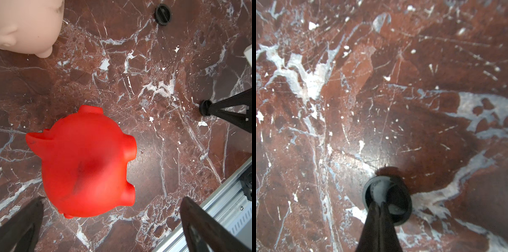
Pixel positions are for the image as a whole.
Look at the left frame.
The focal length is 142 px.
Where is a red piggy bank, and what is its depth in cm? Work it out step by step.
Location: (86, 161)
Edges: (42, 179), (136, 144)
Apparent size = √((136 - 42)² + (179 - 144)²) = 100 px
Real size ≈ 10.1 cm
Depth = focal length × real size / apparent size = 142 × 10.1 / 100 = 14.3 cm
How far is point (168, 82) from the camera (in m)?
0.280
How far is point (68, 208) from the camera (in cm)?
13.5
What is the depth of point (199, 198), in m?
0.316
